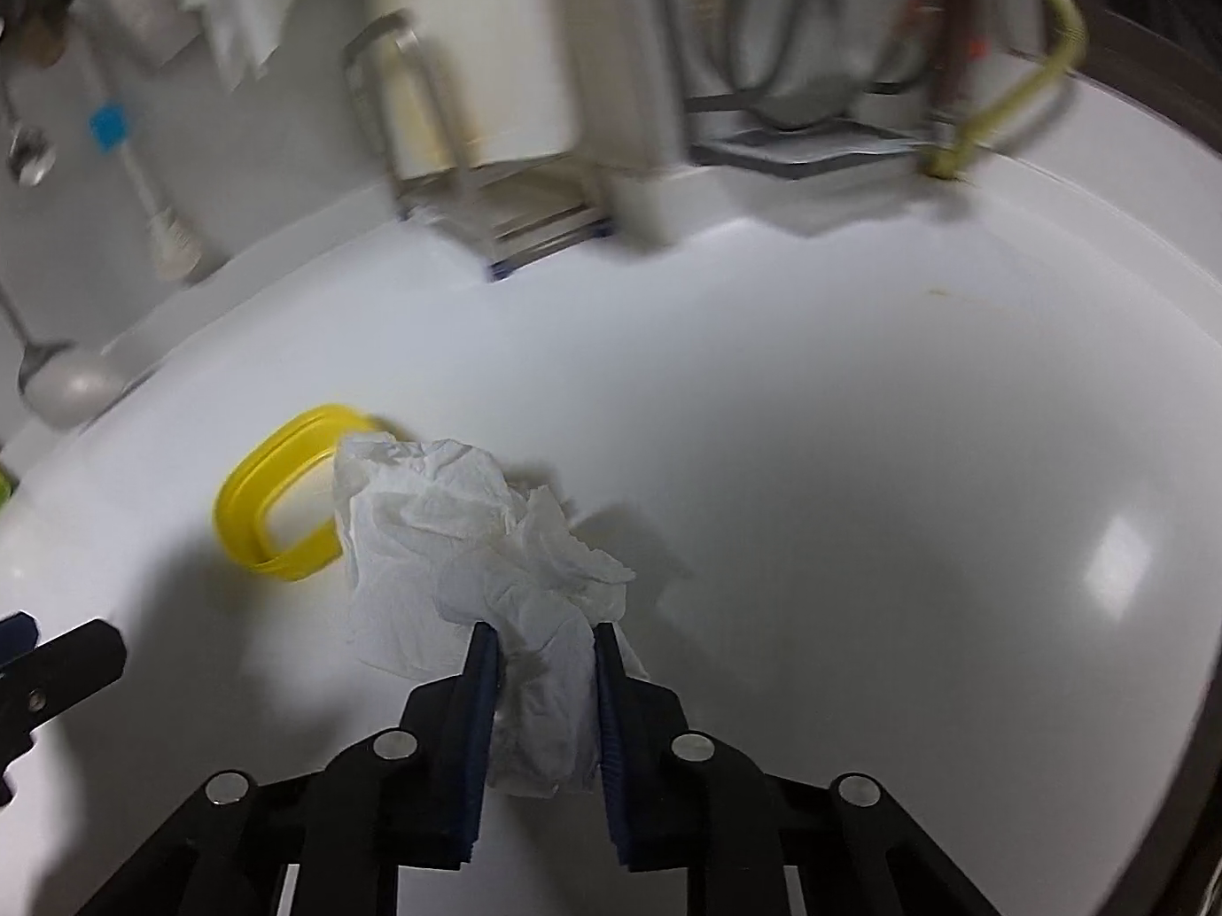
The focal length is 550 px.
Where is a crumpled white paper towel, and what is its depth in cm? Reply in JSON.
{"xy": [468, 553], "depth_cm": 12.7}
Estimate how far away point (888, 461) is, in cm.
15.1
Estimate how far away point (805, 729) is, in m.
0.112
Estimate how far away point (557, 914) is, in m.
0.099
